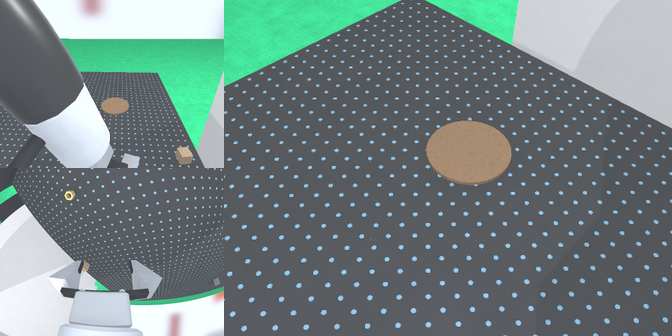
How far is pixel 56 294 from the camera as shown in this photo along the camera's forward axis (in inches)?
19.17

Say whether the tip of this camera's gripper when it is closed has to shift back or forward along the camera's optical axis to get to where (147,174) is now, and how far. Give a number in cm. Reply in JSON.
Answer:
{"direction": "back", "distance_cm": 3.3}

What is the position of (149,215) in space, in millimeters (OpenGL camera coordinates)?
(61, 60, -137)

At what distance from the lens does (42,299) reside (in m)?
0.39

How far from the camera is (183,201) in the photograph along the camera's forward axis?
10.0 centimetres

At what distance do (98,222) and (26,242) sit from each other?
48.7 cm

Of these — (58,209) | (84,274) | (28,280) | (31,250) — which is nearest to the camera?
(58,209)

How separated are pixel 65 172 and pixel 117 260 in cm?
23.1

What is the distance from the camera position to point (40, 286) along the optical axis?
40.2 cm

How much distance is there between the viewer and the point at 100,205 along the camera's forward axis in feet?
0.47

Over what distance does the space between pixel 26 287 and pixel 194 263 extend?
718mm

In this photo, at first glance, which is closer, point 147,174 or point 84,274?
point 147,174

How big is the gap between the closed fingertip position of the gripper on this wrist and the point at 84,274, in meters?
0.69

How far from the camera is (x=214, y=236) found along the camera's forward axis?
11.5 centimetres

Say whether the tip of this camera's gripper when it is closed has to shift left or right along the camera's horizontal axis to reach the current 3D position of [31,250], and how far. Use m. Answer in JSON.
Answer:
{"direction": "left", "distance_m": 0.443}

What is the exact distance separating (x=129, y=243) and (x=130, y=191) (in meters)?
0.11

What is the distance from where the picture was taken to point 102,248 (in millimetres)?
225

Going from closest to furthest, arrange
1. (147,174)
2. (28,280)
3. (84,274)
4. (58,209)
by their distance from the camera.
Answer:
(147,174)
(58,209)
(28,280)
(84,274)

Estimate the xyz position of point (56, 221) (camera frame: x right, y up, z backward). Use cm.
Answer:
(-13.0, 7.2, -18.3)

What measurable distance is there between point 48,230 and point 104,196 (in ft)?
0.61

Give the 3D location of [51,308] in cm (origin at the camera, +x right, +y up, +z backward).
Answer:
(-37.7, -35.3, -42.1)

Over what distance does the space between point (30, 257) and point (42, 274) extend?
0.413 feet

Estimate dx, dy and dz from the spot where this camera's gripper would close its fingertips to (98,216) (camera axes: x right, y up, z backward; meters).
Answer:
(-0.016, 0.078, -0.037)

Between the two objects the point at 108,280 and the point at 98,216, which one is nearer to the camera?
the point at 98,216

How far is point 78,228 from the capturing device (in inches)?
7.48

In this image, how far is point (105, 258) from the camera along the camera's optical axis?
0.26 m

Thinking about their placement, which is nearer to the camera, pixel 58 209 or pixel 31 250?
pixel 58 209
